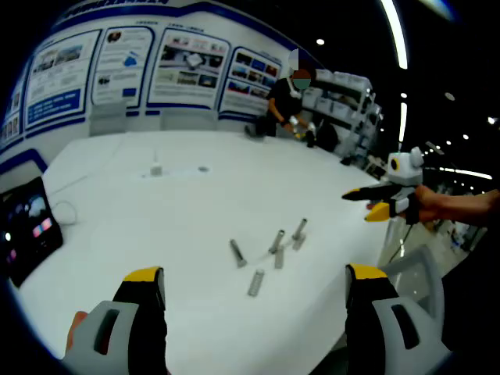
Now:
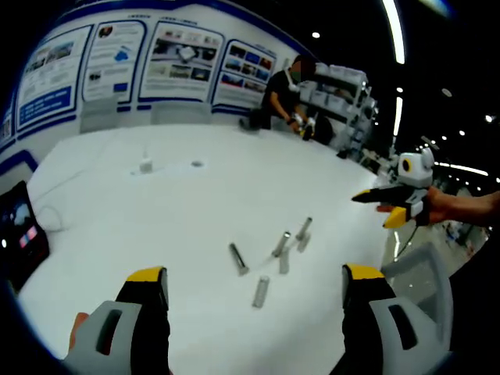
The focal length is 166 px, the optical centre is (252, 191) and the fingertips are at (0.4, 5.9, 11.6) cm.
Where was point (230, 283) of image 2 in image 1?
[228, 275]
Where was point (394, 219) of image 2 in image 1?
[375, 213]
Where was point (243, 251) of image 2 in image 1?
[242, 247]
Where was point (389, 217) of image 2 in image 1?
[371, 211]
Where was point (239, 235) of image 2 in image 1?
[239, 233]
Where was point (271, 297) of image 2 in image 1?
[266, 287]
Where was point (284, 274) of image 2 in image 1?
[279, 269]
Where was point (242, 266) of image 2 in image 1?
[240, 259]
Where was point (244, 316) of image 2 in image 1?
[240, 305]
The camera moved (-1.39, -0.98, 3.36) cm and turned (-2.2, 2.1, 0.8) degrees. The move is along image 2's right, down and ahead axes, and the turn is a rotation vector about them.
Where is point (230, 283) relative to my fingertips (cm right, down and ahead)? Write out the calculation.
In image 1: (228, 275)
Lens distortion: too large to triangulate
Depth by eye ~ 22.0 cm
Right of the camera ~ -3.4 cm
Down from the camera ~ 13.9 cm
From the fingertips = (right, down, depth) - fingertips = (-3.4, 13.9, 22.0) - (0.4, 5.9, 11.6) = (-3.8, 8.0, 10.4) cm
Between the fingers? no
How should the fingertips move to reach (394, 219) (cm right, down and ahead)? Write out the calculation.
In image 1: (375, 213)
Lens distortion: too large to triangulate
Depth by eye ~ 17.4 cm
Right of the camera ~ 20.7 cm
Down from the camera ~ 4.1 cm
From the fingertips = (right, down, depth) - fingertips = (20.7, 4.1, 17.4) - (0.4, 5.9, 11.6) = (20.3, -1.8, 5.8) cm
Between the fingers? no
